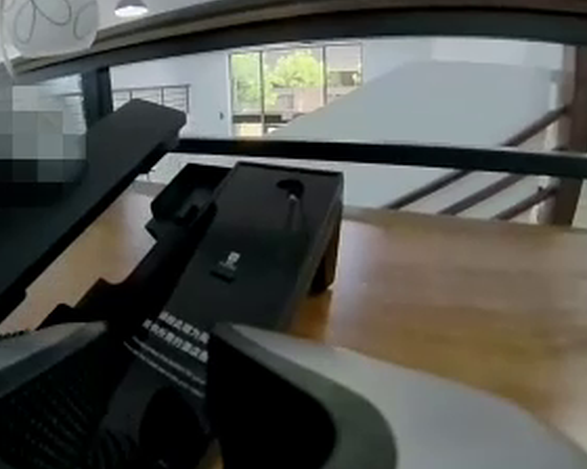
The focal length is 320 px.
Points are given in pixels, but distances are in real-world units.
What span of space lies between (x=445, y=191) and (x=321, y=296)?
1.85m

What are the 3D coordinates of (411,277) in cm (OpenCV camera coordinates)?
(10.5, 3.9, 30.2)

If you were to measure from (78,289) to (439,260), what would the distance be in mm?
338

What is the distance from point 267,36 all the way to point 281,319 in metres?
0.43

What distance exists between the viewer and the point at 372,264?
1.041 feet

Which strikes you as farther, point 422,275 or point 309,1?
point 309,1

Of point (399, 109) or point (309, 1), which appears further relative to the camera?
point (399, 109)

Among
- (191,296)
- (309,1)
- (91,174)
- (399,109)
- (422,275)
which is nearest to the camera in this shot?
(91,174)

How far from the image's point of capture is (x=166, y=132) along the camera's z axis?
171mm

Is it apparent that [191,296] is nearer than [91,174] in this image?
No

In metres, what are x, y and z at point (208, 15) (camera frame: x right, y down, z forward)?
(-0.109, -0.343, 0.417)

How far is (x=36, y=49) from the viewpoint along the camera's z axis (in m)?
0.26

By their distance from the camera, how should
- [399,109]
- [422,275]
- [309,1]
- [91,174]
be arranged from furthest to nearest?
1. [399,109]
2. [309,1]
3. [422,275]
4. [91,174]

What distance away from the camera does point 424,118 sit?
71.73 inches

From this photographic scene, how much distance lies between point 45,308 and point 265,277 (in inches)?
7.77

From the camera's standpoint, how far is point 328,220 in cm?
20.7

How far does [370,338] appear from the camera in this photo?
0.24 meters

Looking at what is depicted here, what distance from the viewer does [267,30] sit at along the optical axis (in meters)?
0.42

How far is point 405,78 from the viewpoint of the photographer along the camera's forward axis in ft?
5.88

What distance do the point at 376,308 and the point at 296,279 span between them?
0.11m

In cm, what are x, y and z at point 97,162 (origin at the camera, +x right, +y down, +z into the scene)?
(-10.0, -3.6, 14.0)

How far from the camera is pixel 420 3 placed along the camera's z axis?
0.37 meters

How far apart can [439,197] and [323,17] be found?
170.0cm
